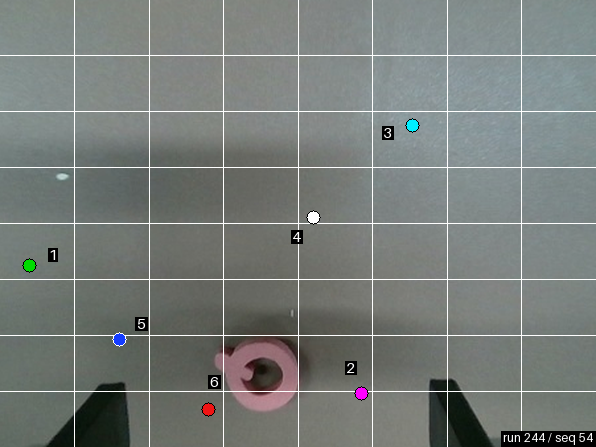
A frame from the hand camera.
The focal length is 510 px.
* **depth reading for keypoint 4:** 22.5 cm.
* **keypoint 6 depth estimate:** 24.3 cm.
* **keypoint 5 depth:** 24.1 cm.
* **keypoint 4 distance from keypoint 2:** 8.5 cm.
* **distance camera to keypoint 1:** 23.8 cm.
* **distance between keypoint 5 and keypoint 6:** 5.3 cm.
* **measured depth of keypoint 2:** 23.7 cm.
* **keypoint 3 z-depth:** 21.6 cm.
